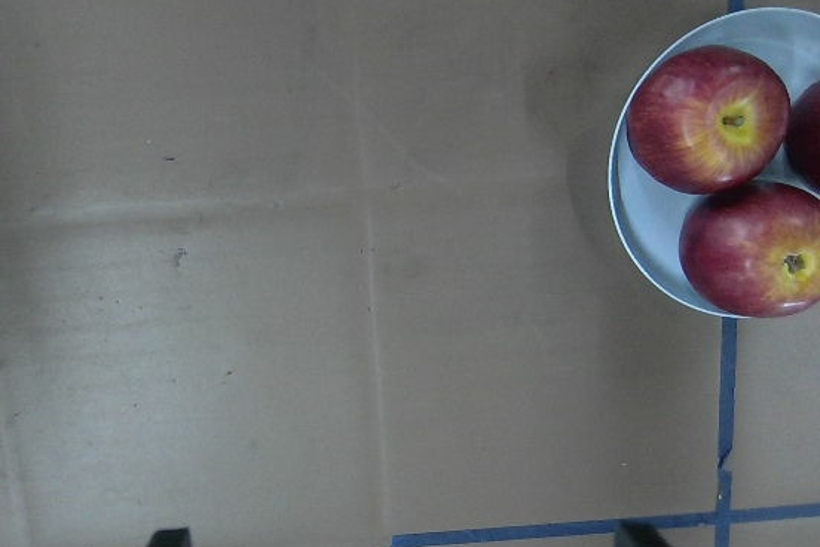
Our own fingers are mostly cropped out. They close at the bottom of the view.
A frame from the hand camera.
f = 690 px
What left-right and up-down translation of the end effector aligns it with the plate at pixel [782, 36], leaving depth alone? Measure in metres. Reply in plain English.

The lateral and vertical move bringing the gripper in line with the plate is 0.242 m to the right and 0.184 m up.

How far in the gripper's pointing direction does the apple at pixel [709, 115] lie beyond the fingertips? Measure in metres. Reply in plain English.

Depth-wise, along the approach, the apple at pixel [709, 115] lies in front of the fingers by 0.210 m.

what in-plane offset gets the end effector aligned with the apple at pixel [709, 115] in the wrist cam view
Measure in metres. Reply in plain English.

Pointing the fingers straight at the apple at pixel [709, 115] calls for a shift of 0.172 m to the right and 0.129 m up.

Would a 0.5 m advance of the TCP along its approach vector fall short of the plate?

nope

